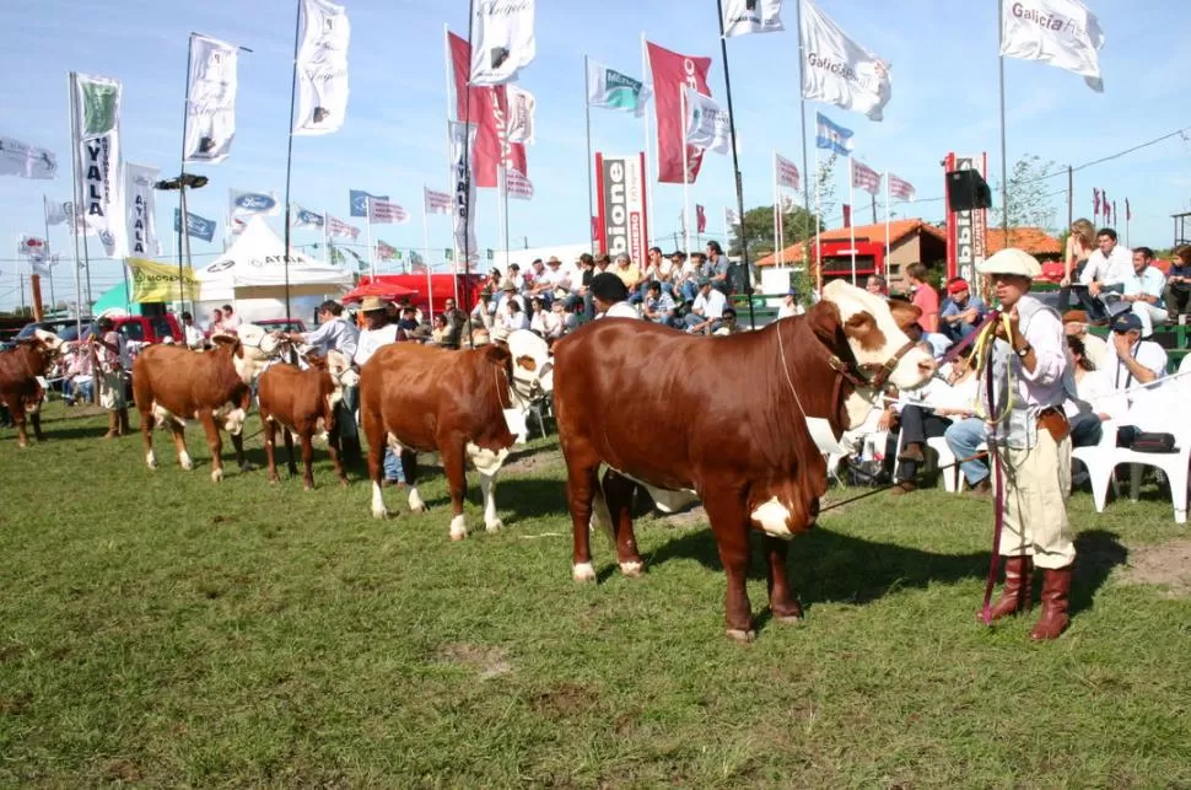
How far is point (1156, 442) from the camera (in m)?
7.535
